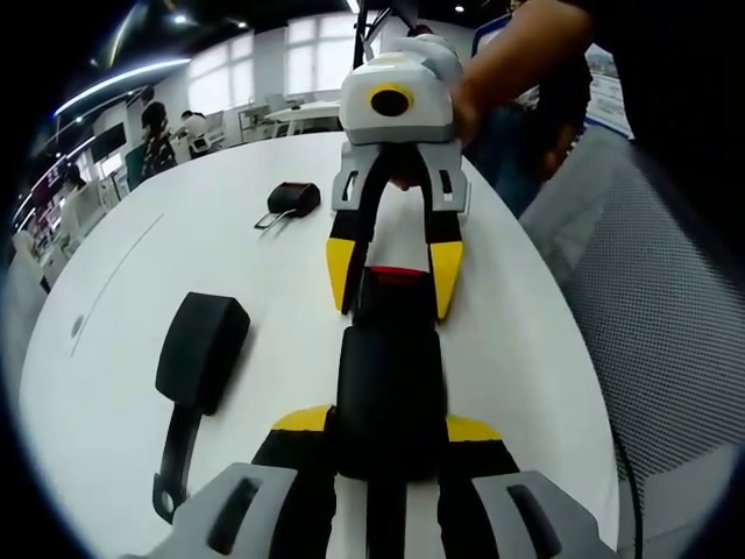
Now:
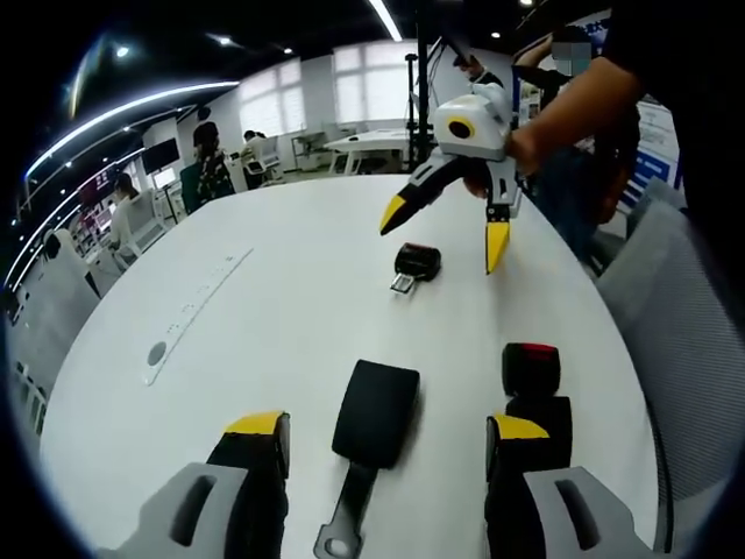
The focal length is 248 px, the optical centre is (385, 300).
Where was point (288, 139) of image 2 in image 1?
[234, 113]
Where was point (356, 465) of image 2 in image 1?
[180, 407]
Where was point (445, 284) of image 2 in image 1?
[319, 220]
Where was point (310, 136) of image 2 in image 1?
[257, 109]
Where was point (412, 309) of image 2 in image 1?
[274, 245]
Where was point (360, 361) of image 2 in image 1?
[190, 293]
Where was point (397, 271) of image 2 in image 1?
[271, 212]
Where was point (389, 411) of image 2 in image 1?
[199, 343]
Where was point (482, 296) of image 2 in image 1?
hidden
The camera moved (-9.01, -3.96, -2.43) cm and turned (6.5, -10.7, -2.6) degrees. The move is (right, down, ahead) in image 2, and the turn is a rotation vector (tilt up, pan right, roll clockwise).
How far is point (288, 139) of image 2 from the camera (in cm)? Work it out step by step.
In image 1: (234, 113)
Lens distortion: too large to triangulate
Depth ≈ 336.4 cm
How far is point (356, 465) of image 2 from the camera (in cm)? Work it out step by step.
In image 1: (180, 407)
Lens distortion: too large to triangulate
Depth ≈ 14.1 cm
